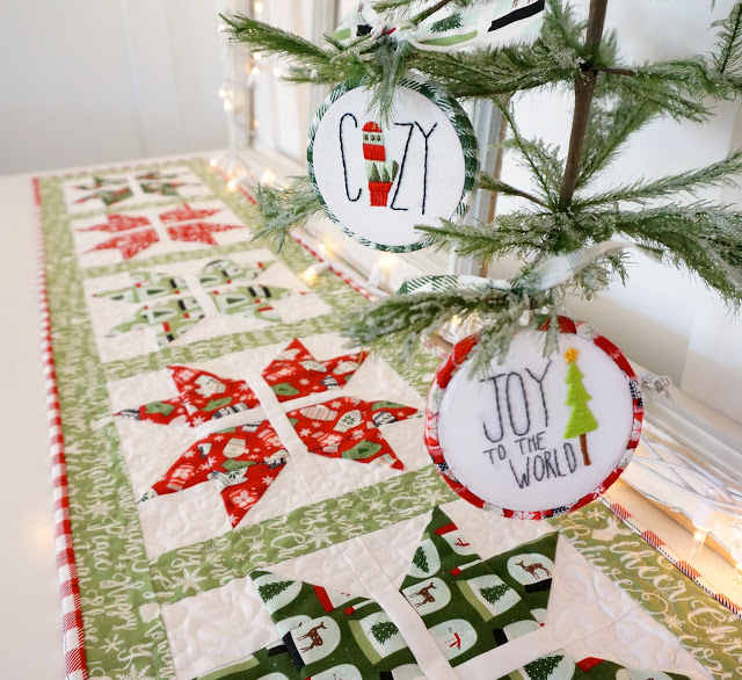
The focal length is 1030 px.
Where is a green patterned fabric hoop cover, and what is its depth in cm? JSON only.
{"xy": [457, 125], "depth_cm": 58.6}
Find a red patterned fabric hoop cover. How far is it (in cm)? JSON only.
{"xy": [462, 359], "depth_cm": 55.9}
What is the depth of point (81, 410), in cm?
85.6
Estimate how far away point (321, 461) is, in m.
0.79
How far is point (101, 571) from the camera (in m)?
0.70
